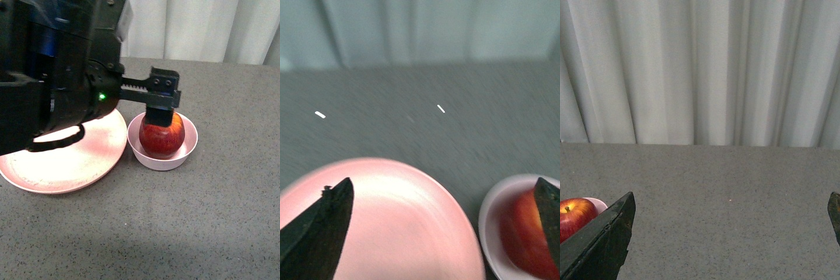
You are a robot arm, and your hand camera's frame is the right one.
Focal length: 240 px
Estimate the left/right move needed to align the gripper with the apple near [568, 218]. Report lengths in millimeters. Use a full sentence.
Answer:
Taken left-right from the claw, the apple near [568, 218] is located 219 mm left.
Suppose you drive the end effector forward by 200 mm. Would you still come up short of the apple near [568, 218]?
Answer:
no
